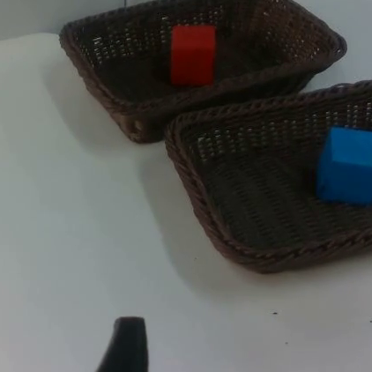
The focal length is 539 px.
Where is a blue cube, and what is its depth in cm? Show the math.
Position in the image: (352, 165)
Edge pixels: (349, 202), (357, 129)
Size in pixels = √((357 - 349)² + (202 - 129)²) = 73 px
Real size ≈ 6.9 cm
Depth = focal length × real size / size in pixels = 539 × 6.9 / 73 = 50.9 cm
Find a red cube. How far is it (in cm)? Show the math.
Position in the image: (192, 54)
Edge pixels: (171, 55), (214, 55)
Size in pixels = 214 - 171 = 43 px
Real size ≈ 4.8 cm
Depth = focal length × real size / size in pixels = 539 × 4.8 / 43 = 60.2 cm
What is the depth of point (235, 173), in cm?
54.8
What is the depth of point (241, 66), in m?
0.670
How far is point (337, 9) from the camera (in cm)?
79.4
